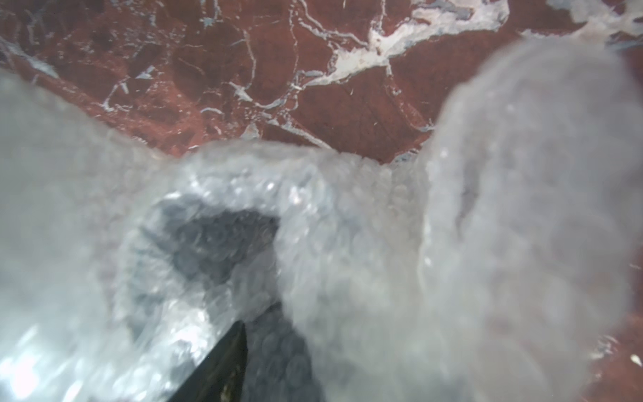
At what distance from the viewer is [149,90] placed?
0.174 metres

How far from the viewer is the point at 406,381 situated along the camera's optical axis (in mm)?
76

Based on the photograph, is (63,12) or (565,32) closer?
(565,32)

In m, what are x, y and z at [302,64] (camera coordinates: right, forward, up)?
(-0.012, 0.149, 0.080)

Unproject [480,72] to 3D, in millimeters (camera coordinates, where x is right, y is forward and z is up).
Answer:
(87, 129, 65)

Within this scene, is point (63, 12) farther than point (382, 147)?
Yes

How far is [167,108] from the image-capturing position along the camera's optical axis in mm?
173

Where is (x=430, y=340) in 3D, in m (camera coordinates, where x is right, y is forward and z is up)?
(0.040, 0.088, -0.048)

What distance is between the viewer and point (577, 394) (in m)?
0.133

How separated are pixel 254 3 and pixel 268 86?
0.049 m

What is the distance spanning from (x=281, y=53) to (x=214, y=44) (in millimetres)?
49

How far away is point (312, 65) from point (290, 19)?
0.098 ft

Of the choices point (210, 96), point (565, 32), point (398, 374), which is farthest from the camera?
point (210, 96)

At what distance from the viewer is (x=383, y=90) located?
140 mm

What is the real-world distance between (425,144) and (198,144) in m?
0.152

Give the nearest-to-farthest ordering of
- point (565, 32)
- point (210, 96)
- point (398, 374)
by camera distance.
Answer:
point (398, 374) → point (565, 32) → point (210, 96)

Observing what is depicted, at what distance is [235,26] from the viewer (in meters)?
0.155

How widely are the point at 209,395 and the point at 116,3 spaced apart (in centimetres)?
24.5

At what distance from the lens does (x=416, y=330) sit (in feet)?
0.279

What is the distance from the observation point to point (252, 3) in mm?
151

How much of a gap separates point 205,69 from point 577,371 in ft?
0.902

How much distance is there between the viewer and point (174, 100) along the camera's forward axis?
0.560ft

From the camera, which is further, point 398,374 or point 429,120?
point 429,120
